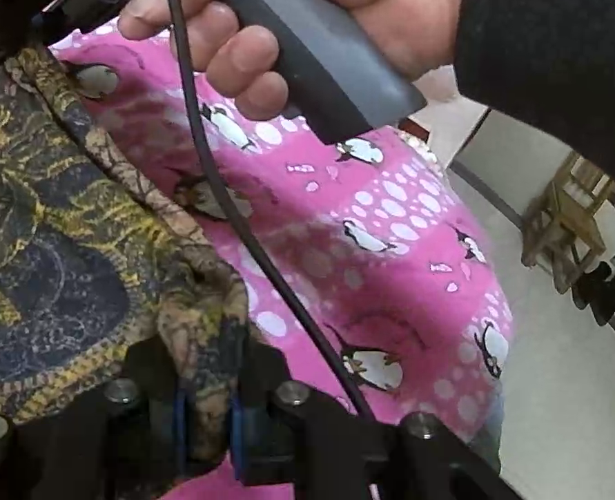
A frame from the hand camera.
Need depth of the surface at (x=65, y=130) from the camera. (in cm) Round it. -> Approximately 15 centimeters.
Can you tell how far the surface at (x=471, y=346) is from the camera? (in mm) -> Around 281 millimeters.
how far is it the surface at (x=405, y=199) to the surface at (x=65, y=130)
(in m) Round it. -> About 0.28 meters.
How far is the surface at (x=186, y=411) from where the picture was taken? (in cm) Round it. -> About 8 centimeters.
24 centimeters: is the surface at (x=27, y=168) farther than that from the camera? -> no
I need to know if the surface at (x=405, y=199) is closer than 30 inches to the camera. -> yes
